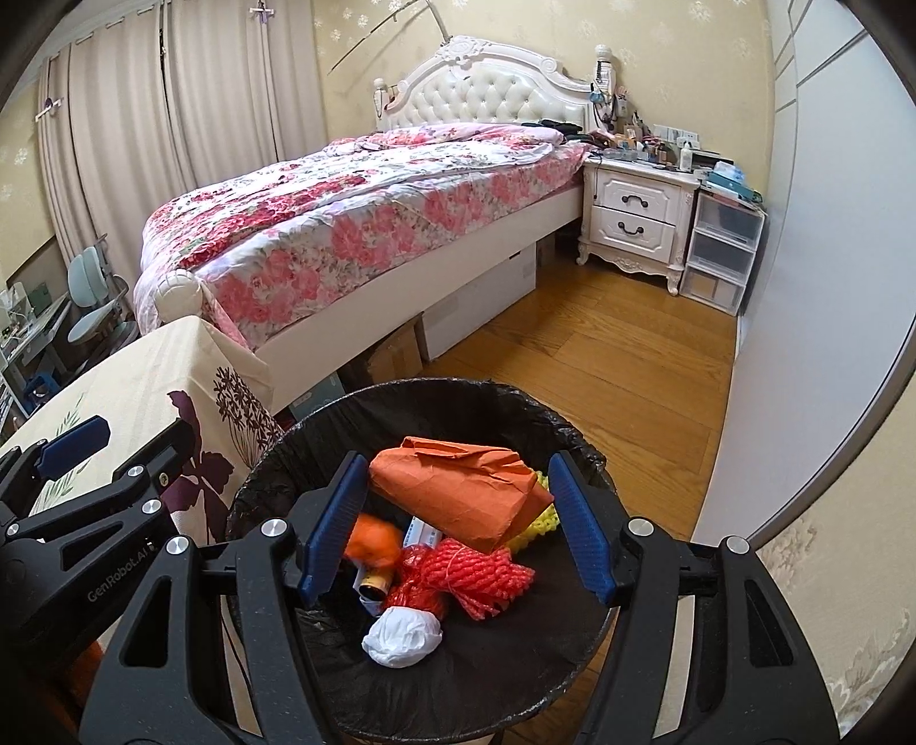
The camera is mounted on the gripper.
Operator: Depth check: which is nearer the camera, the orange paper package or the black-lined trash bin?
A. the black-lined trash bin
B. the orange paper package
Robot: B. the orange paper package
